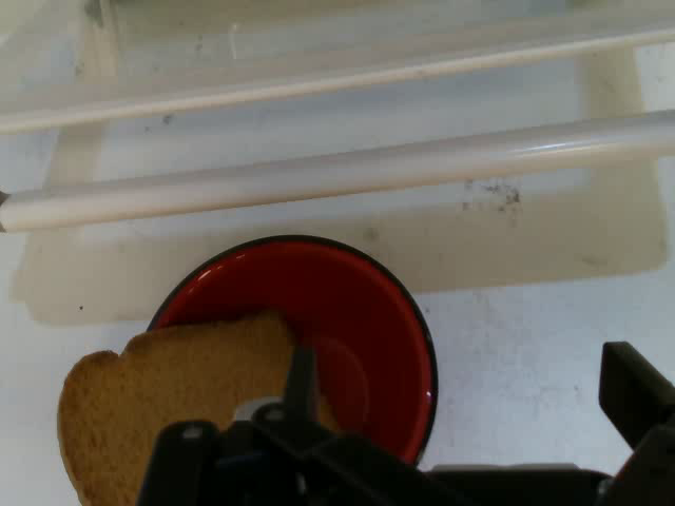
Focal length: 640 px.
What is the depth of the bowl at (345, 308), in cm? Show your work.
Physical size ≈ 14.7 cm
Edges: (204, 263), (437, 385)
Size in pixels = √((437 − 204)² + (385 − 263)²) = 263 px
Depth = focal length × physical size ÷ size in pixels = 640 × 14.7 ÷ 263 = 35.8 cm
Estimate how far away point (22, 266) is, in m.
0.451
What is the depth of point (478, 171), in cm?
28.4
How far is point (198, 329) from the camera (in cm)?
34.8
